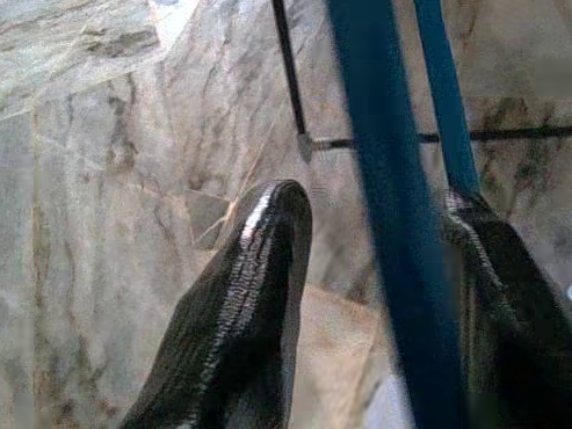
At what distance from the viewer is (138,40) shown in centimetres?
104.5

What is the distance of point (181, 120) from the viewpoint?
37.24 inches

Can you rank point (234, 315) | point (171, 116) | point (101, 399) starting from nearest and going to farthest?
point (234, 315)
point (101, 399)
point (171, 116)

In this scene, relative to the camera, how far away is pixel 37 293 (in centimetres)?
88.1

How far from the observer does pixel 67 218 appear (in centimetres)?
91.9

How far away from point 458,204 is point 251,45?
970mm

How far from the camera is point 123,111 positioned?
98.1cm

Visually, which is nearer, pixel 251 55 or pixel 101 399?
pixel 101 399

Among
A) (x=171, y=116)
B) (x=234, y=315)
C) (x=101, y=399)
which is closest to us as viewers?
(x=234, y=315)

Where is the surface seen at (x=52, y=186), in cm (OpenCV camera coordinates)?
(-45.7, -5.6, 95.2)

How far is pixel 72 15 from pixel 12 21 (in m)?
0.159

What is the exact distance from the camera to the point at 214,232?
2.786 ft

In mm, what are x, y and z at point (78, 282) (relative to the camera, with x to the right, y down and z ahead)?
(-369, 120, 871)

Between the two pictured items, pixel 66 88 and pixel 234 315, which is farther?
pixel 66 88

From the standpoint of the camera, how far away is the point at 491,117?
2.725ft

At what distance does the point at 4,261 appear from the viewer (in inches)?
36.06

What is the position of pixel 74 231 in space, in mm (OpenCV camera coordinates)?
(-393, 31, 907)

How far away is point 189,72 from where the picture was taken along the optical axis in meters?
0.985

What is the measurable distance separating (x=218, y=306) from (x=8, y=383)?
3.076 ft

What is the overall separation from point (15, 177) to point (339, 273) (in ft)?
2.234

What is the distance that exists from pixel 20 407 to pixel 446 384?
3.037ft

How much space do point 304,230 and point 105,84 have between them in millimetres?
1047

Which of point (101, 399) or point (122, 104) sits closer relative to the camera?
point (101, 399)
